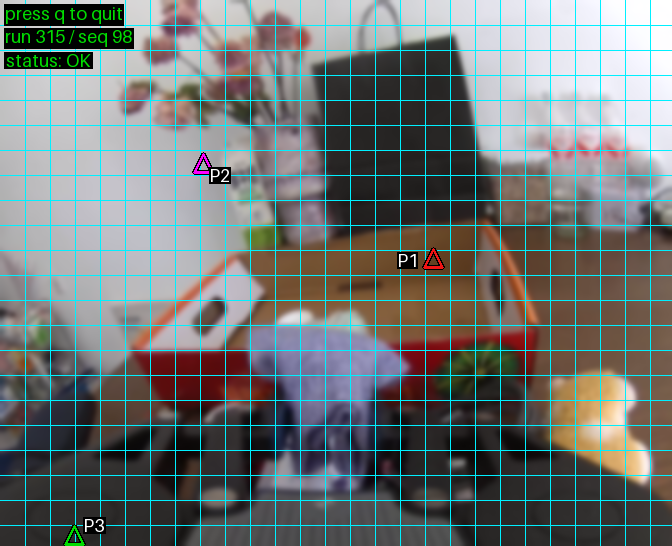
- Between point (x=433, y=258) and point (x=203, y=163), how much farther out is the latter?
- 38.4 cm.
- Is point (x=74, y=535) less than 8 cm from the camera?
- Yes.
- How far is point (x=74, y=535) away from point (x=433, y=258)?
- 42.9 cm.
